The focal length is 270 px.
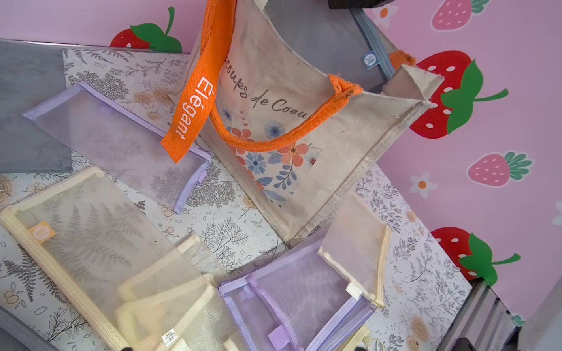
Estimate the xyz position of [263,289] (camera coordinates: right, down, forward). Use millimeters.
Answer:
(-25, 143, 339)

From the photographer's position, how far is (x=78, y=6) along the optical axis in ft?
1.341

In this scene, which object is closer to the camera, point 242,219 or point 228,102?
point 228,102

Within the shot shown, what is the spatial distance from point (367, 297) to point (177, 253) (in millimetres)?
285

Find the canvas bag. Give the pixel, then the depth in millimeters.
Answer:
[287,84], 294 millimeters

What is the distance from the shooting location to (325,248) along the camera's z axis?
1.379 feet

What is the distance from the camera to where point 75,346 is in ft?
0.731

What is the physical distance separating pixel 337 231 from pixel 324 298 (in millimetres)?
126

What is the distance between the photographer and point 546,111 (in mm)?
555

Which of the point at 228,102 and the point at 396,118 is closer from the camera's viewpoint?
the point at 396,118

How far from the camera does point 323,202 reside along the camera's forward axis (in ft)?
1.243

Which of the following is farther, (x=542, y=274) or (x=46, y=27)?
(x=542, y=274)

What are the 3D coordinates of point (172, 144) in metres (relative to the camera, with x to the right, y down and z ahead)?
(-0.151, -0.039, 0.355)

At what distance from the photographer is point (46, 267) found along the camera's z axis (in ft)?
0.788

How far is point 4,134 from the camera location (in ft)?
0.982

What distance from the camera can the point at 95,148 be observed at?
0.349m

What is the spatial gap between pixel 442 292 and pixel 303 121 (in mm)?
466

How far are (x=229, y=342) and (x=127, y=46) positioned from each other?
0.523 m
